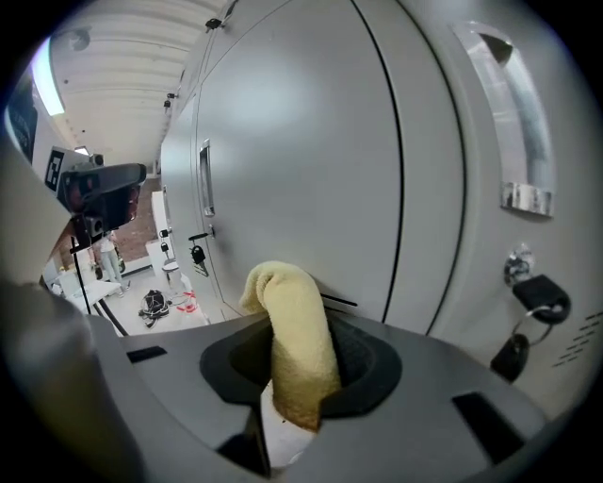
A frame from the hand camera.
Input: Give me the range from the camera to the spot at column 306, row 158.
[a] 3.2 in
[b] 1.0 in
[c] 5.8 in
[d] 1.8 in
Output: [a] 3.2 in
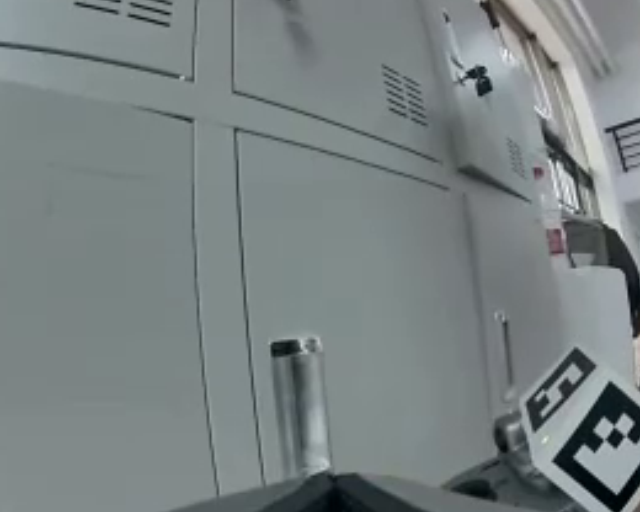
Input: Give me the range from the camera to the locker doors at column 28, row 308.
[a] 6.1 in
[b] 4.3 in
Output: [a] 6.1 in
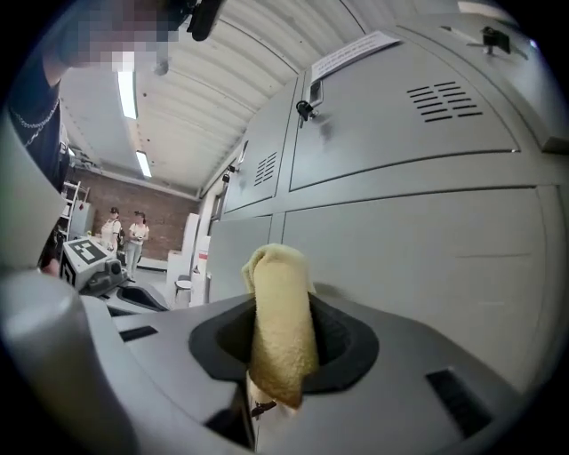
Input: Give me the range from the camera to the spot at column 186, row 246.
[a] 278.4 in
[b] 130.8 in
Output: [b] 130.8 in
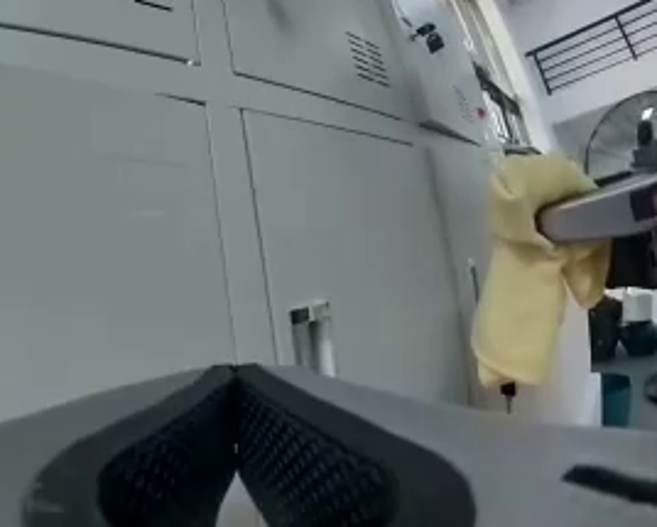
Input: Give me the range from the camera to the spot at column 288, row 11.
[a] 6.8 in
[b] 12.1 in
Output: [b] 12.1 in
